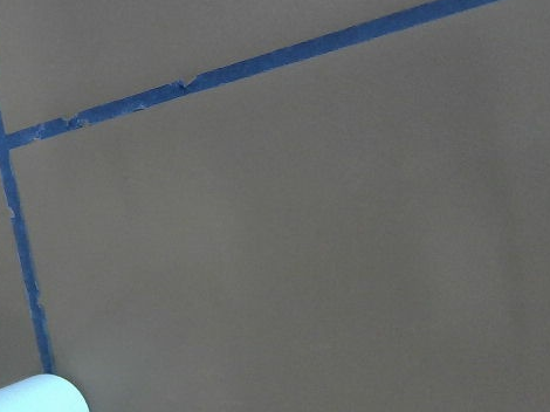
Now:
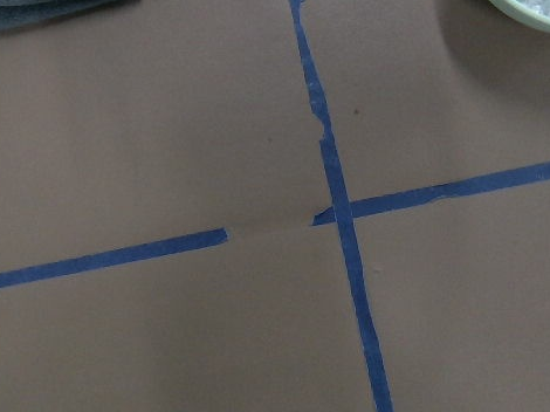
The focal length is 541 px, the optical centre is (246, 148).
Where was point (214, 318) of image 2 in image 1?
[524, 81]
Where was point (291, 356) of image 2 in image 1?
out of view
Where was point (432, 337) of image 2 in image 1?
out of view
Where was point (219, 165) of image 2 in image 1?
out of view
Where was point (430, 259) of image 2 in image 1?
out of view
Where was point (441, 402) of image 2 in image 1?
out of view
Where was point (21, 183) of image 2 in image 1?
out of view
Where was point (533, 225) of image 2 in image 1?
out of view
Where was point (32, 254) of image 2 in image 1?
[281, 34]
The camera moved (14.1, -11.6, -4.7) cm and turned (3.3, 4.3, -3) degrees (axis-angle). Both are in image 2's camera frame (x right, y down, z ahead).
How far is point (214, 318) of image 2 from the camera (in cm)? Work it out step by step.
Match in image 1: (524, 81)
Lens distortion: small
With the camera's turn undone = (524, 81) rotated by (-3.3, -4.3, 3) degrees = (476, 127)
Shift in x = 476 - 214 = 262 px
Pixels from centre = 476 - 246 = 230 px
Depth = (focal length * move right - pixels from centre * move ahead) / shift = (541 * 14.1 - 230 * (-4.7)) / 262 = (7628.1 - (-1081)) / 262 = 8709.1 / 262 = 33.2 cm
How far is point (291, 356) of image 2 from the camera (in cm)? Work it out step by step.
Match in image 1: out of view, so can't triangulate
Estimated depth ~ 32.4 cm
